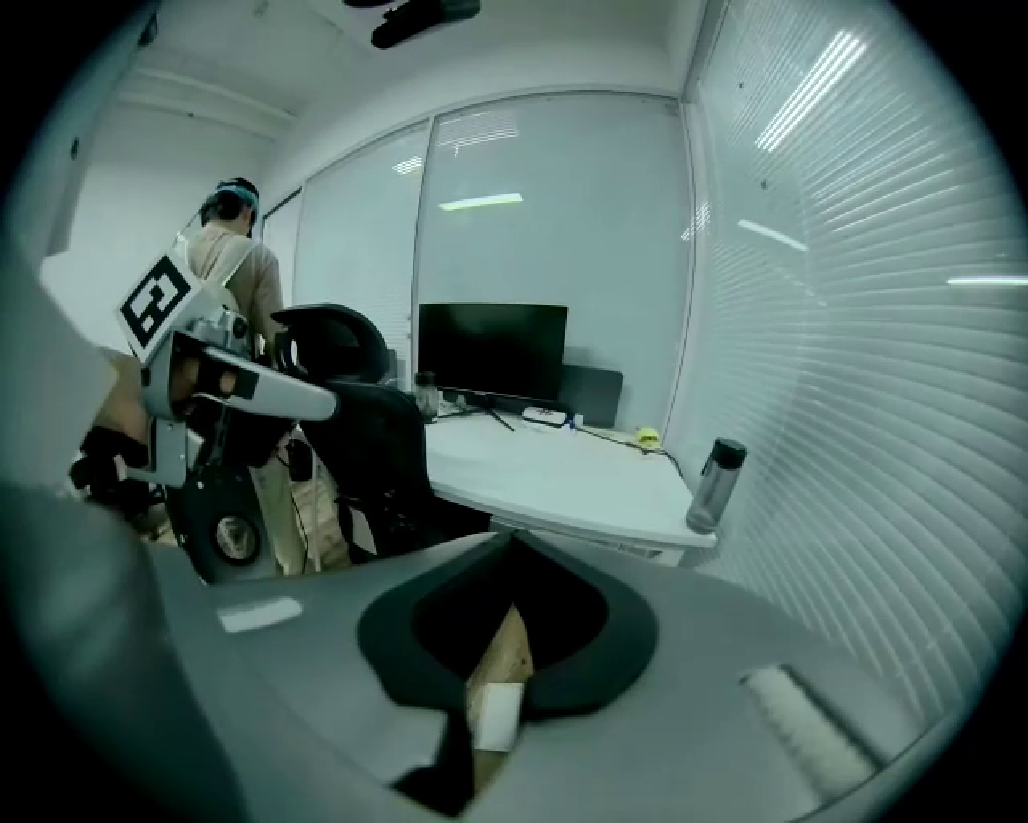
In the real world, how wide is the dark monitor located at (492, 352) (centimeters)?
33.3 cm
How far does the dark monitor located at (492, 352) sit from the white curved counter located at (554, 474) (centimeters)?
52.9 cm
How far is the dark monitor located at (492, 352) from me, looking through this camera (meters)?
0.906 m
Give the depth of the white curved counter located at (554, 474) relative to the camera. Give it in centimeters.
59.1 cm
